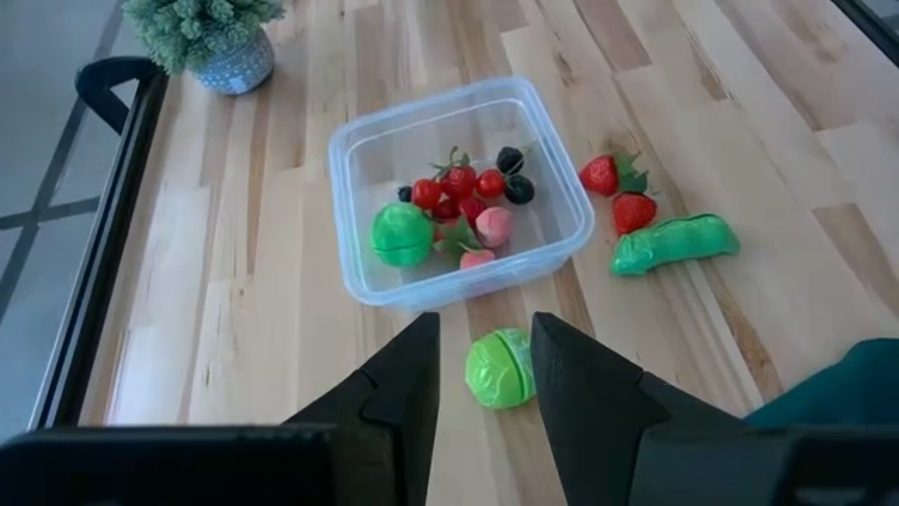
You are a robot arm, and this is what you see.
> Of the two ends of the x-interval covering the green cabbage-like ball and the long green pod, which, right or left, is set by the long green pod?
Right.
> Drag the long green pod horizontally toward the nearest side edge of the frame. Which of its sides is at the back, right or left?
Left.
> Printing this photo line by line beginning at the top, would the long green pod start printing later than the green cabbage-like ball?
No.
